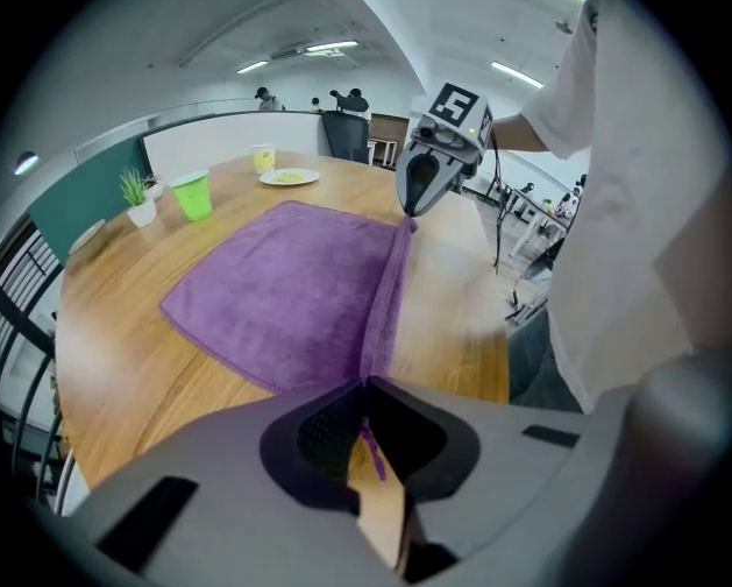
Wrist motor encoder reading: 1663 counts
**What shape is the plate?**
Round

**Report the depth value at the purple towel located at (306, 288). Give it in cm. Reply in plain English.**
18 cm or so.

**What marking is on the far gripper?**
It has a black and white square fiducial marker on it.

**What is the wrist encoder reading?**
1663 counts

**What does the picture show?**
Two grippers hold the edge of a cloth on a wooden table, with a plant, cups and a plate further back and people in the background.

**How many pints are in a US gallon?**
There are 8 pints in a US gallon.

